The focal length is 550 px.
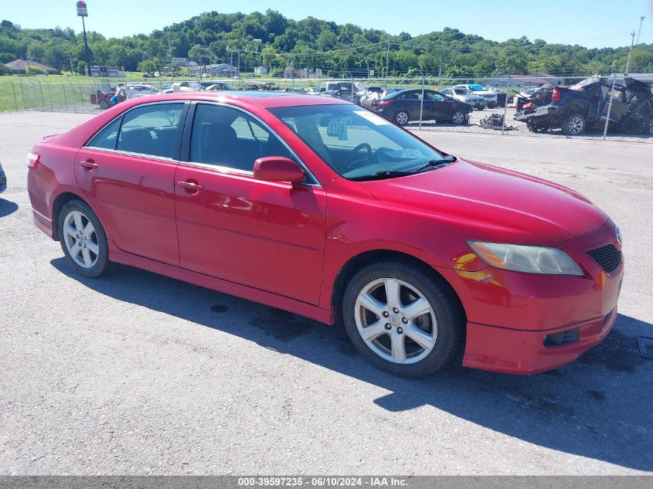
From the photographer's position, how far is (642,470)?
258 centimetres

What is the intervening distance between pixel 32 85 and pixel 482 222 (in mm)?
41611

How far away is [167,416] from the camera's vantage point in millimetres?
2973

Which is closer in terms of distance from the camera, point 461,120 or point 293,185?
point 293,185

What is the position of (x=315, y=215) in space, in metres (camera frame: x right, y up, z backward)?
(-0.07, 0.18, -3.44)

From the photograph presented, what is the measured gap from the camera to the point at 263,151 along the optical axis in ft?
12.5

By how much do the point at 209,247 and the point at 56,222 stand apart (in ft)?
6.44

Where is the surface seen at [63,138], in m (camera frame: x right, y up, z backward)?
(-2.39, 0.96, -5.01)

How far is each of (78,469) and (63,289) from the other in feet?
8.31

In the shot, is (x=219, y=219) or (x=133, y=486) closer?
(x=133, y=486)

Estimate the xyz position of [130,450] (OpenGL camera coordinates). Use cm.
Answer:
(-96, -101, -270)

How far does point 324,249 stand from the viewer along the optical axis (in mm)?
3445

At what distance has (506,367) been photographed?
9.88 ft

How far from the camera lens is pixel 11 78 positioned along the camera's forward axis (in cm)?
7494

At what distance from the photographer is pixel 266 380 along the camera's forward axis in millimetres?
3348

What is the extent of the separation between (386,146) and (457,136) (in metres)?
15.7

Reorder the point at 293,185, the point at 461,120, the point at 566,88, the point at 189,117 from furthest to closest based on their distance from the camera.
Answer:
the point at 461,120 → the point at 566,88 → the point at 189,117 → the point at 293,185

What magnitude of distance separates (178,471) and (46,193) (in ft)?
11.3

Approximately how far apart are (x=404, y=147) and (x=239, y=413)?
2.37 m

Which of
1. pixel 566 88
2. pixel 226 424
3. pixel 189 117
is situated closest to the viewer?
pixel 226 424

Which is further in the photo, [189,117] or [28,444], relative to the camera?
[189,117]

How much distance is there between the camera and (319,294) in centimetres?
356

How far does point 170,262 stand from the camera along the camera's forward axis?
4.30 metres
